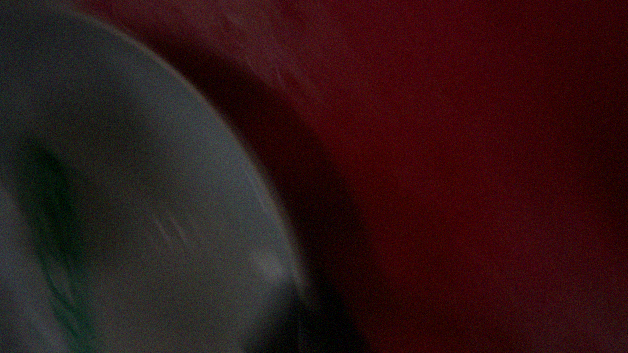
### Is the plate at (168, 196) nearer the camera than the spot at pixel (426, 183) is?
no

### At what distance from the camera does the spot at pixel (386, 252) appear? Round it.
approximately 0.09 metres

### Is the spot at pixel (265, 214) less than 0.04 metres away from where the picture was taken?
no

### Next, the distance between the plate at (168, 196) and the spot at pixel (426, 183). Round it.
approximately 0.08 metres

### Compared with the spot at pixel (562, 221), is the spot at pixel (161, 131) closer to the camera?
no

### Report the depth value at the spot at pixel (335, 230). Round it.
approximately 0.09 metres

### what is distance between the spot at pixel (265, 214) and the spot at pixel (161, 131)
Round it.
approximately 0.04 metres

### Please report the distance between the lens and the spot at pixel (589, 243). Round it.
approximately 0.07 metres

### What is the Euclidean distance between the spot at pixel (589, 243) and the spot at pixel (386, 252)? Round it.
approximately 0.05 metres

